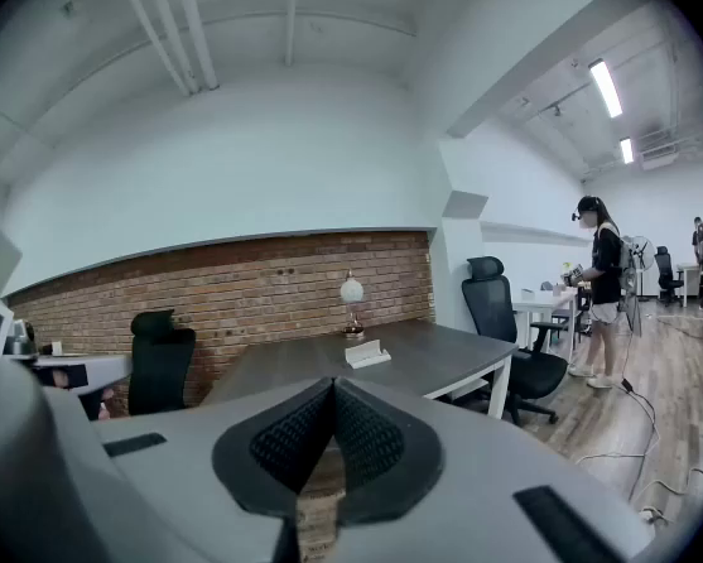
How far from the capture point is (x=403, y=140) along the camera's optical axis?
1309 millimetres

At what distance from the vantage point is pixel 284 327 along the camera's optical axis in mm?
1154

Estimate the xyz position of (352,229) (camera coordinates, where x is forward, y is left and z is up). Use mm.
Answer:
(1192, -10, 334)

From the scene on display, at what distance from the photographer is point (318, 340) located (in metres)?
1.102

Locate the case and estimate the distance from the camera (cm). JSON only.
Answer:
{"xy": [367, 354], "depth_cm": 79.0}

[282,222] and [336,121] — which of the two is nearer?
[282,222]

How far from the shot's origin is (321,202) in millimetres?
1112

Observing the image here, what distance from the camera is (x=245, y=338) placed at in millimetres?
1080

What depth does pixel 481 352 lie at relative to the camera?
0.655 meters

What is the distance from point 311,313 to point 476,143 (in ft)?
7.741

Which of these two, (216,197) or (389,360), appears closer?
(389,360)

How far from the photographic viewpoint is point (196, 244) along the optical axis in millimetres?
927

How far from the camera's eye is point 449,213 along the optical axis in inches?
50.75

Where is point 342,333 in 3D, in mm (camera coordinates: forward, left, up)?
(1211, 56, -342)

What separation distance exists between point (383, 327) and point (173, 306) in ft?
4.652

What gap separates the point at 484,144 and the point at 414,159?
3.851 ft

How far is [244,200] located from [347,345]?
3.368 ft
